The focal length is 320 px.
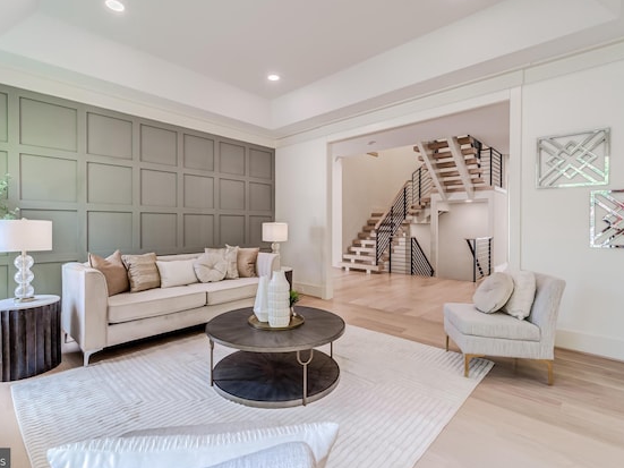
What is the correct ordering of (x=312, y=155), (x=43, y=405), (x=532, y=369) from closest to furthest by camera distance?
(x=43, y=405) → (x=532, y=369) → (x=312, y=155)

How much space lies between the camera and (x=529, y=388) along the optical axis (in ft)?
8.40

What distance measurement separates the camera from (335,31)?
344 cm

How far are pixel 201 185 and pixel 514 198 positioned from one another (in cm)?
423

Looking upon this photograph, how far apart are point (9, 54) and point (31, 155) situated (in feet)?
3.24

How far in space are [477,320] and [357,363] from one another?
1.09 m

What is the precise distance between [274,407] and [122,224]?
3237 millimetres

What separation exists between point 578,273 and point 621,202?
76 cm

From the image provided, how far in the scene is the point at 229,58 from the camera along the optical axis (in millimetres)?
3926

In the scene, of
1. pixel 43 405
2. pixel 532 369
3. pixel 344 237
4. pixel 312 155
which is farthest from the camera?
pixel 344 237

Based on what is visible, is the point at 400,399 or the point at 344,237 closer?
the point at 400,399

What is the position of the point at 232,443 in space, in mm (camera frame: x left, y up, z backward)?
(163, -426, -637)

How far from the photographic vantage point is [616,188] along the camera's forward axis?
3119 millimetres

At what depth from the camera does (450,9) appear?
3177 millimetres

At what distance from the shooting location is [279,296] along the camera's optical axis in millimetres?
2426

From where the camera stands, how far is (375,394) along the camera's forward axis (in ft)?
7.83

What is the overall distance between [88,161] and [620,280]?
5825mm

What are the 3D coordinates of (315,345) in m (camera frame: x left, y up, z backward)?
(-0.02, -0.76, -2.16)

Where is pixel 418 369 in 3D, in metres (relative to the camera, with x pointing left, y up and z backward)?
(-0.92, -1.18, -2.81)

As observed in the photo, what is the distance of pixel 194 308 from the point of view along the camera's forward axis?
138 inches

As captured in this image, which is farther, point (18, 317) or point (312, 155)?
point (312, 155)

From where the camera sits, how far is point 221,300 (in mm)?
3724

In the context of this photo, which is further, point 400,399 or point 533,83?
point 533,83
